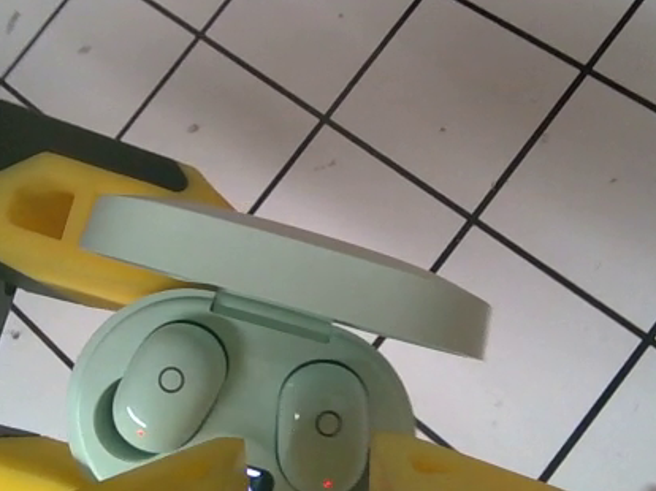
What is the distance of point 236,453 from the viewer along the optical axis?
0.273 feet

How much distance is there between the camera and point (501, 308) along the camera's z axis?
1.045 ft

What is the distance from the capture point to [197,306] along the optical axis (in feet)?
0.348

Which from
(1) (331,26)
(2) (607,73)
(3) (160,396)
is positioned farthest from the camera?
(1) (331,26)

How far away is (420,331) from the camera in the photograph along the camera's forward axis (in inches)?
3.00

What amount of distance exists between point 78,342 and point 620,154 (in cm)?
31.1

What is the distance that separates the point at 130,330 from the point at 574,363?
0.844 feet

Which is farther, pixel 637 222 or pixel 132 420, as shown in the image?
pixel 637 222

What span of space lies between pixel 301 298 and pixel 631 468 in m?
0.280

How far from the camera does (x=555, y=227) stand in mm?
322

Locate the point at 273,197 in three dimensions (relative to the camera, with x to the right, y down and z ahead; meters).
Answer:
(-0.031, -0.027, 0.351)

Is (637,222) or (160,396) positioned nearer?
(160,396)

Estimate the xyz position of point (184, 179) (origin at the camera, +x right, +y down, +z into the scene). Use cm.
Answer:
(-2.7, -1.2, 11.5)

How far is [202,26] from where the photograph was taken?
1.253 ft

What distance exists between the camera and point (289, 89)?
0.363m

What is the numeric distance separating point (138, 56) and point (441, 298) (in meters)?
0.359

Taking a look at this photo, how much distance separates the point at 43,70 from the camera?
1.302ft

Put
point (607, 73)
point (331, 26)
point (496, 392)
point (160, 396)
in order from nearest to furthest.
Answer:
point (160, 396), point (496, 392), point (607, 73), point (331, 26)

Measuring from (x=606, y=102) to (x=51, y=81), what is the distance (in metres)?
0.331

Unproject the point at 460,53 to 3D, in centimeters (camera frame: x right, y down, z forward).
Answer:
(7.3, -10.7, 34.9)

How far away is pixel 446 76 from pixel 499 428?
0.187 metres

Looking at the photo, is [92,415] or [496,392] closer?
[92,415]

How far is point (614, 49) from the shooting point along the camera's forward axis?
33.5 cm
